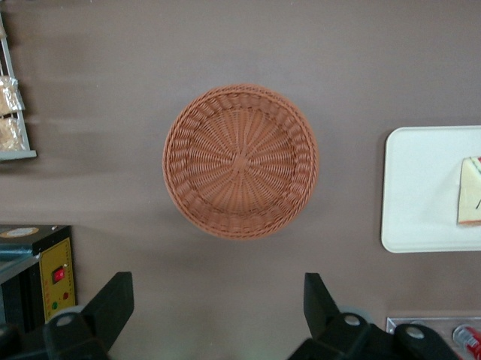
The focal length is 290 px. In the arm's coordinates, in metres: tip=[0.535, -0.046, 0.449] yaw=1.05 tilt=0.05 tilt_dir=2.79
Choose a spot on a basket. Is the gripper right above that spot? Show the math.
Basket: at (240, 161)
Going straight down, the gripper lands at: (237, 184)
Error right in the picture ≈ 0.008 m
Error up in the picture ≈ 0.047 m
Picture right, in the arm's axes = (cos(yaw), sin(yaw)) = (cos(1.05), sin(1.05)) = (0.498, 0.867)
Picture up, in the arm's axes = (-sin(yaw), cos(yaw)) = (-0.867, 0.498)
Move = error right × picture right + error up × picture up = 0.008 × (0.498, 0.867) + 0.047 × (-0.867, 0.498) = (-0.037, 0.030) m
Goal = tip + move = (0.535, -0.046) + (-0.037, 0.030) = (0.498, -0.016) m
Distance to move = √((-0.037)² + 0.030²) = 0.048 m
Lined up (within 0.02 m)? 0.048 ≥ 0.02, so no
